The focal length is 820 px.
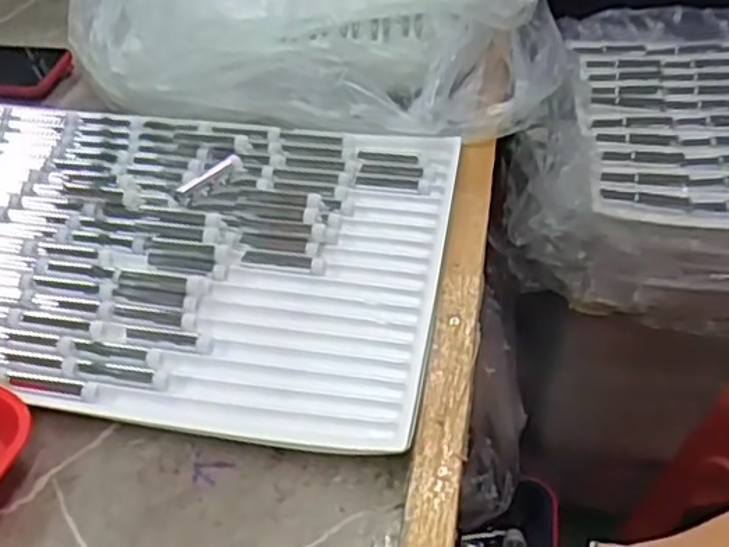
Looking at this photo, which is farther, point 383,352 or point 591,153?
point 591,153

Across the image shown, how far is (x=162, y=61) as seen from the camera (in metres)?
0.728

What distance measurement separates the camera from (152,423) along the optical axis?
0.502 meters

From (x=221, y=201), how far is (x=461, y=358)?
235 mm

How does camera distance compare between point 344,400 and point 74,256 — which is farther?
point 74,256

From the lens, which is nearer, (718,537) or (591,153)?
(718,537)

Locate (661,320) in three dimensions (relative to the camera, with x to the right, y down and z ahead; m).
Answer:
(0.300, 0.048, 0.867)

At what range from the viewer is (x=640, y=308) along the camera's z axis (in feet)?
2.833

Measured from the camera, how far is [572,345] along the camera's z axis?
95.2 cm

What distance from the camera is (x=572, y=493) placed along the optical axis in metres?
1.143

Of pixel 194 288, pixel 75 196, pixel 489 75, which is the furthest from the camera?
pixel 489 75

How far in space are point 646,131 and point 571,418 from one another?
0.373 metres

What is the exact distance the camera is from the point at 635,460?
1097 millimetres

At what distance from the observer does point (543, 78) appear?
0.771 m

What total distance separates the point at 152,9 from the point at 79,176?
168 millimetres

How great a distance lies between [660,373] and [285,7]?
0.580 metres

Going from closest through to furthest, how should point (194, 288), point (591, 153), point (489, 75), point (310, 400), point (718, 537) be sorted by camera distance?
point (718, 537) → point (310, 400) → point (194, 288) → point (489, 75) → point (591, 153)

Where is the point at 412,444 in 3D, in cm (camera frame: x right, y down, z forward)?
(2.8, 10.0, 48.6)

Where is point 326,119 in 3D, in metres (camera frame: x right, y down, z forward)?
(-0.034, -0.134, 0.716)

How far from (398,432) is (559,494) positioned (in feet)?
2.391

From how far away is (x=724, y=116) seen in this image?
34.60 inches

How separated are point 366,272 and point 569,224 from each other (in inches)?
11.71

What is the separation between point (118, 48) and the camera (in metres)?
0.759
